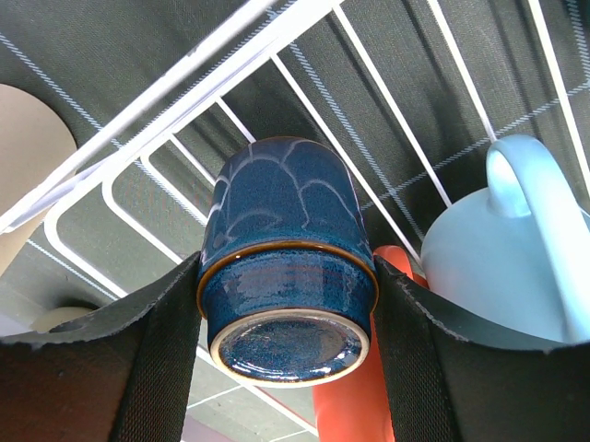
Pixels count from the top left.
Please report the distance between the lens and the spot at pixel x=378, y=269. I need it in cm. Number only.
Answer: 13
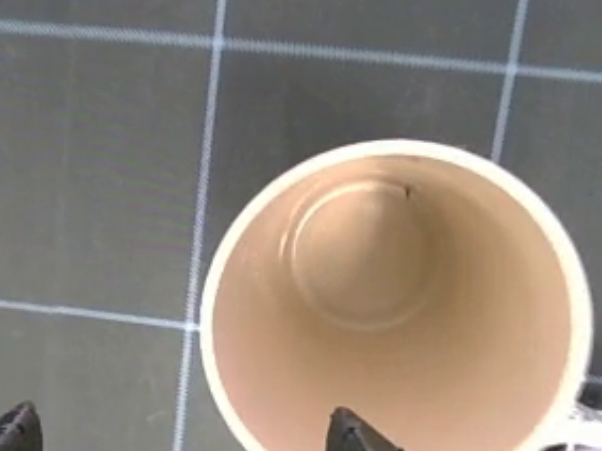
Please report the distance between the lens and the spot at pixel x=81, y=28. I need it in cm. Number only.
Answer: 31
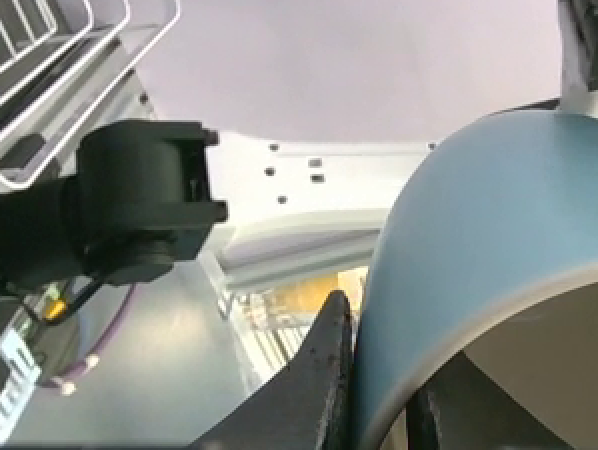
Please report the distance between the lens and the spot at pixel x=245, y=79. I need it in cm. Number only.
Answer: 76
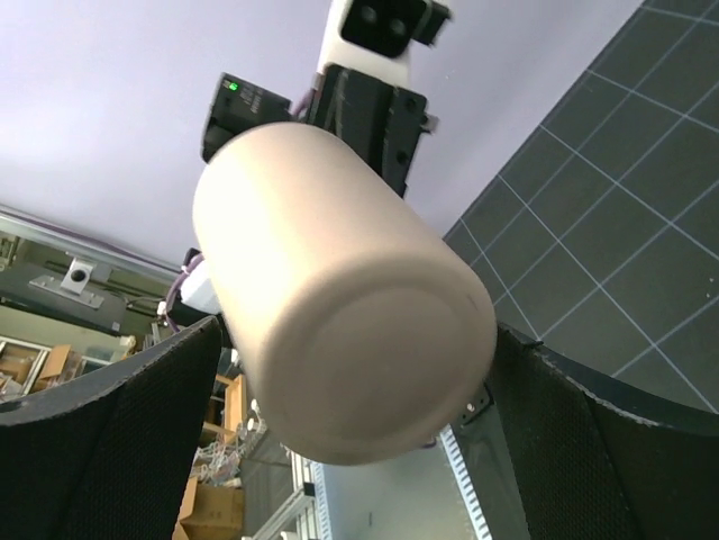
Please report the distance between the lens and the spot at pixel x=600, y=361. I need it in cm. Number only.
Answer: 53
